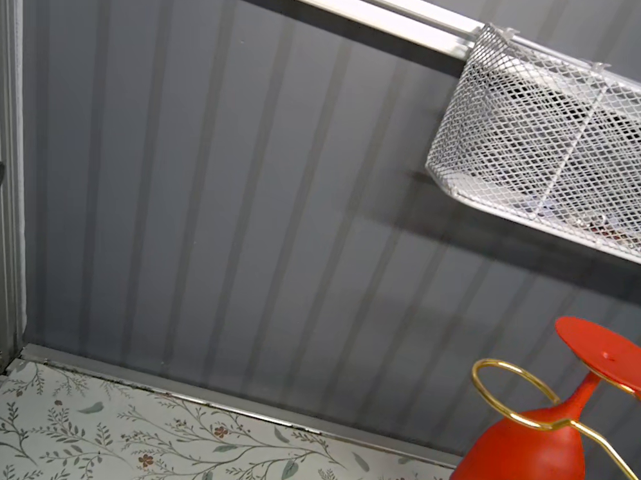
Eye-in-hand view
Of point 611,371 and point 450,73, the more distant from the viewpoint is point 450,73.
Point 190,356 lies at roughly 567 mm from the camera.
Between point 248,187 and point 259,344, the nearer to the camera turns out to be point 248,187.
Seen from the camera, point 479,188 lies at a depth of 343 mm.
